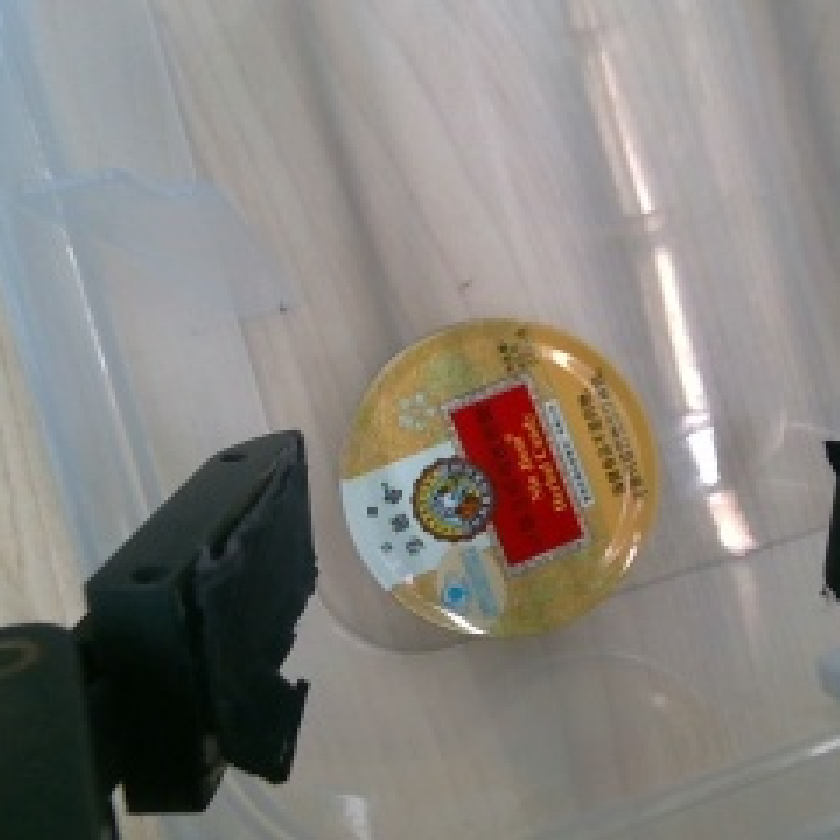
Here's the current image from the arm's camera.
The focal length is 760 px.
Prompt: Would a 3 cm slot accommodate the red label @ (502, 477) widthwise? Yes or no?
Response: yes

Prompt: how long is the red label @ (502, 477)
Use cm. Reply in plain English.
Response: In real life, the red label @ (502, 477) is about 3.5 cm long.

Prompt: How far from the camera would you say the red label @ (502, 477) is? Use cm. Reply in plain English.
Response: Relative to the camera, the red label @ (502, 477) sits at a depth of 16.3 cm.

